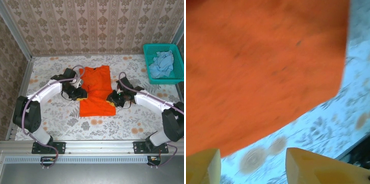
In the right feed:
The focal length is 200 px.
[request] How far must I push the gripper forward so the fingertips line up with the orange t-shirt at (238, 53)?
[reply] about 3.7 in
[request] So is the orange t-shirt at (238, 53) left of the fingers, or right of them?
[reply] left
